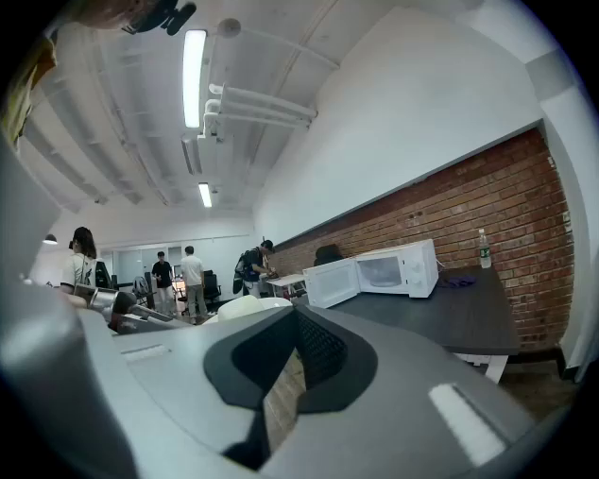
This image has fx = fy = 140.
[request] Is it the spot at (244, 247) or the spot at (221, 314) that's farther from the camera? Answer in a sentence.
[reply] From the camera's viewpoint, the farther of the spot at (244, 247) and the spot at (221, 314) is the spot at (244, 247).
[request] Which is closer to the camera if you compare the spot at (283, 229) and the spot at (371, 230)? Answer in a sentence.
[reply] Weighing the spot at (283, 229) against the spot at (371, 230) for camera distance, the nearer is the spot at (371, 230).
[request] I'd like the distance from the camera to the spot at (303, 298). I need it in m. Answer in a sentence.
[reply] The estimated depth of the spot at (303, 298) from the camera is 1.06 m.
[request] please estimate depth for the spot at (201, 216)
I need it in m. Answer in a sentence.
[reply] The scene depth at the spot at (201, 216) is 4.22 m.
